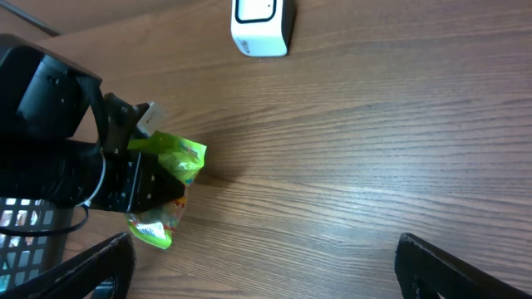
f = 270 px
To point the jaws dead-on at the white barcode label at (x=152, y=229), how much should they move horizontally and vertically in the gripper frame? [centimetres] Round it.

Left: 13 cm and down: 14 cm.

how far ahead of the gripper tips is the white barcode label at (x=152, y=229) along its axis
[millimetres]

~170 mm.

